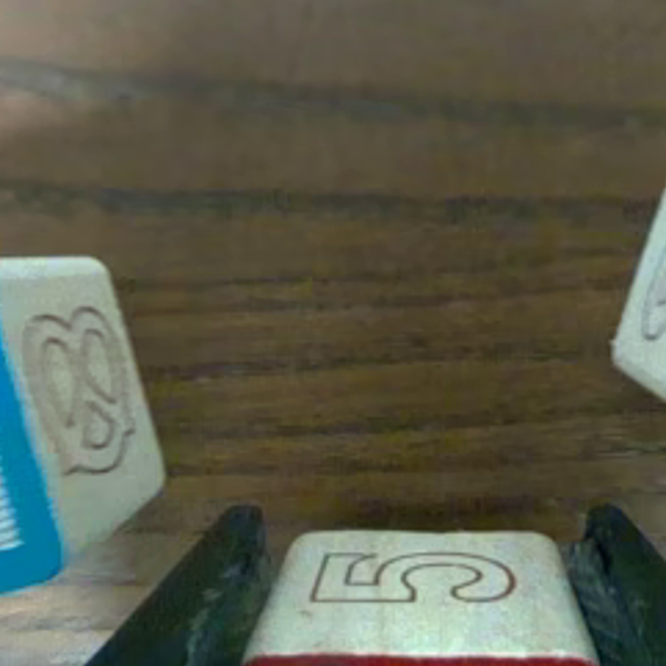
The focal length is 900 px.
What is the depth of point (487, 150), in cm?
10.9
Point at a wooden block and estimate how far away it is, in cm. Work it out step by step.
Position in the image: (421, 642)
Opposite edges: (252, 635), (587, 635)
Size in pixels = 587 - 252 = 335 px
True size: about 2.8 cm
Depth = focal length * true size / size in pixels = 900 * 2.8 / 335 = 7.5 cm
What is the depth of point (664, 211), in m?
0.103
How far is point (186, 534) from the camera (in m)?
0.109
